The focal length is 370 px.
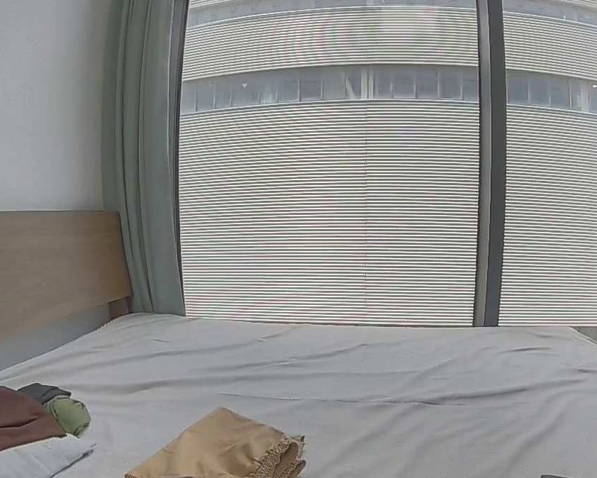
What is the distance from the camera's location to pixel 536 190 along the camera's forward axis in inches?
51.38

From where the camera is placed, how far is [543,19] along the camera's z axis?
1.30 m

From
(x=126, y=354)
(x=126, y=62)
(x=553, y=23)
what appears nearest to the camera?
(x=126, y=354)

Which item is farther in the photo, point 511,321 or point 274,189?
point 274,189

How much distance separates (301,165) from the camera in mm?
1624

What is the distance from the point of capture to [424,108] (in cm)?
151.4

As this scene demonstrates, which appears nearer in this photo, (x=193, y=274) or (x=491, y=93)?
(x=491, y=93)

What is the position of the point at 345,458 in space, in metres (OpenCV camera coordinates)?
(0.072, 0.375, 0.558)

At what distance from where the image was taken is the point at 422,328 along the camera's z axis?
1.33m

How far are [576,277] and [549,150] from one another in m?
0.55

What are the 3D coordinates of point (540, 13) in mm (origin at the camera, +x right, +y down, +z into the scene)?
(1023, -1066, 1312)

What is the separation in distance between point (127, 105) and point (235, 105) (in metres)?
0.48

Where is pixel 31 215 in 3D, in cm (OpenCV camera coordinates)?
(-96.0, -10.8, 120.5)

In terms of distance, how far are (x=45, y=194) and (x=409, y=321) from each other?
158.7cm

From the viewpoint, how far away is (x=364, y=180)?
1.57 m

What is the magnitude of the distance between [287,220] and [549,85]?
1.28 meters

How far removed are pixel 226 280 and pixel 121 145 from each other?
78.2cm

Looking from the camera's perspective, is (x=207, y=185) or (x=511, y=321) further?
(x=207, y=185)

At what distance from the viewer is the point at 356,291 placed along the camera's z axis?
1.57m

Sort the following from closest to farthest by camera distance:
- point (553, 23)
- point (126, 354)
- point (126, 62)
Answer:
1. point (126, 354)
2. point (553, 23)
3. point (126, 62)

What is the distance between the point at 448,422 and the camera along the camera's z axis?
0.64 meters

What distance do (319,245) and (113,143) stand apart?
3.495 ft

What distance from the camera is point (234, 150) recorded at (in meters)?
1.69
